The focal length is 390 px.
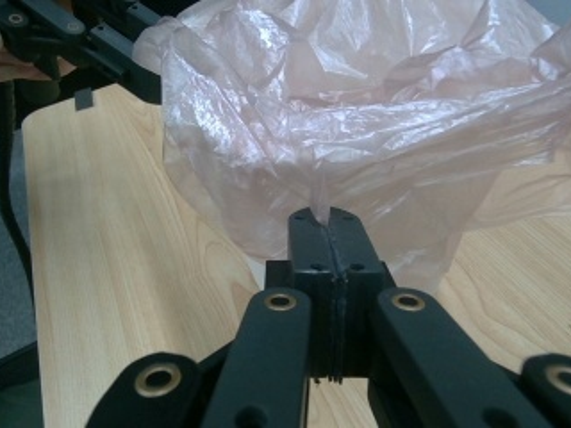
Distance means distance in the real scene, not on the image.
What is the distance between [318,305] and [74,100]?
0.49 meters

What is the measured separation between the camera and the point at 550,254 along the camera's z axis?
9.89 inches

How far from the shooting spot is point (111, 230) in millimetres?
311

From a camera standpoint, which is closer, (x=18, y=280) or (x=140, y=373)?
(x=140, y=373)

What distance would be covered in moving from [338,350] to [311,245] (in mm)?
24

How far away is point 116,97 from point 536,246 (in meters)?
0.45

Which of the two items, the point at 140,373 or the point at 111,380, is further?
the point at 111,380

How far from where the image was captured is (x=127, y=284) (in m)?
0.27

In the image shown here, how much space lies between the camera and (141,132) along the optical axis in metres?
0.40

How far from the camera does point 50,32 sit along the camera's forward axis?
0.18 meters

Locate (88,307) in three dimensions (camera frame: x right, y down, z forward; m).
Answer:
(-0.135, 0.064, 0.263)

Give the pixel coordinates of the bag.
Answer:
[391,116]

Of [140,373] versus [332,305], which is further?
[332,305]

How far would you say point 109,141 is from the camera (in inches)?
15.65

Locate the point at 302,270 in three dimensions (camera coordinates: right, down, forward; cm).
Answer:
(0.4, 1.2, 8.1)

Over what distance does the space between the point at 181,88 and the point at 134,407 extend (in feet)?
0.34

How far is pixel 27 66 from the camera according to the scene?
0.23 meters

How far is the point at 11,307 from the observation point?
1.01 m
